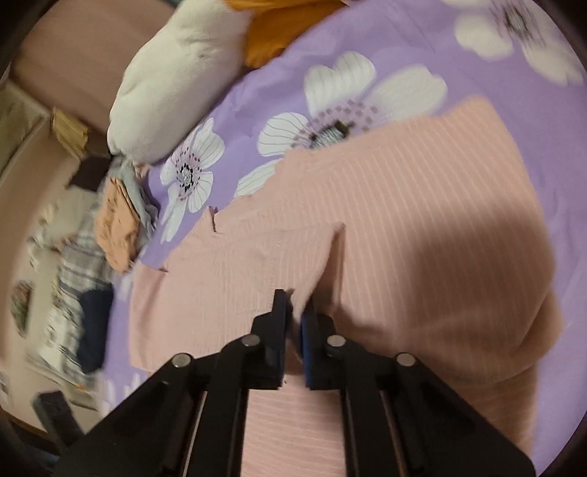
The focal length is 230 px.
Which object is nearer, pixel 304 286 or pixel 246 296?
pixel 304 286

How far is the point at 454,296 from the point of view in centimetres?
8.4

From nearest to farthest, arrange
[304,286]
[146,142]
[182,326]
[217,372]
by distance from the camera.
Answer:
[217,372] → [304,286] → [182,326] → [146,142]

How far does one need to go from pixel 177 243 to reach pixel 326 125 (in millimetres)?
257

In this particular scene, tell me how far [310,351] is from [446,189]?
0.106 metres

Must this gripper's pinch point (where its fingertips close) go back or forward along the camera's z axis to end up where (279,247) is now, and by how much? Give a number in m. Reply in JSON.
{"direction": "forward", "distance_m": 0.028}

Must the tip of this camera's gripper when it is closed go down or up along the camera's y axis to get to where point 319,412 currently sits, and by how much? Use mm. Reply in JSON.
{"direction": "down", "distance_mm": 58}

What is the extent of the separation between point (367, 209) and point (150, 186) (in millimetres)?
522

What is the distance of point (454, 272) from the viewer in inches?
3.41

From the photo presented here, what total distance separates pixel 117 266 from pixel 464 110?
29.61 inches

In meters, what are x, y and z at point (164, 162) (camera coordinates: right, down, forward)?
(-0.286, -0.172, 0.414)

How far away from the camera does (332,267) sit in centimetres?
12.8

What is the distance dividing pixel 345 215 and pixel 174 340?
20.8 cm

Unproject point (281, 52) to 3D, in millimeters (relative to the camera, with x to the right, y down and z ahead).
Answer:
(-17, -244, 217)

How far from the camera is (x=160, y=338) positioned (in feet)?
0.712

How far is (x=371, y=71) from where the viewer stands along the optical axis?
0.584 ft

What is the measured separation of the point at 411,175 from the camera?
0.388ft

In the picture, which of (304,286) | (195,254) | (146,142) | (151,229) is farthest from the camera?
(151,229)

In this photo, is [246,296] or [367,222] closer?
[367,222]

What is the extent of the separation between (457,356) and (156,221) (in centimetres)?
55.5

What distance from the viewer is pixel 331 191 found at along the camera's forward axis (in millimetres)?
153

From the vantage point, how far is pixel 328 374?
7.0cm

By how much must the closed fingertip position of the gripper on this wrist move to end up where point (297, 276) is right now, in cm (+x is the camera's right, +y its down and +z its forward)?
(0.1, -1.5, 0.4)

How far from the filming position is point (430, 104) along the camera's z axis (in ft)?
0.419

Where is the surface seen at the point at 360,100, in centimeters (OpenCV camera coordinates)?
(6.3, -13.4, 17.8)

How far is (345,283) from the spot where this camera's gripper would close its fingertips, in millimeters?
31

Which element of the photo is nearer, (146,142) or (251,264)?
(251,264)
